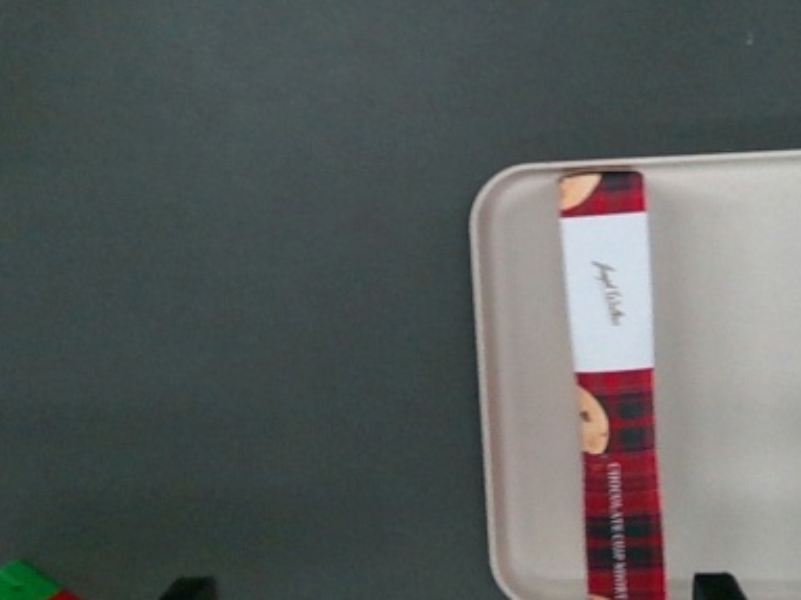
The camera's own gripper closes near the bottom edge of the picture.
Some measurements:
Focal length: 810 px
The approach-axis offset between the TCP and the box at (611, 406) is 8.6 inches.
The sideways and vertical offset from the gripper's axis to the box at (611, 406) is 2.4 inches right and 1.0 inches down.
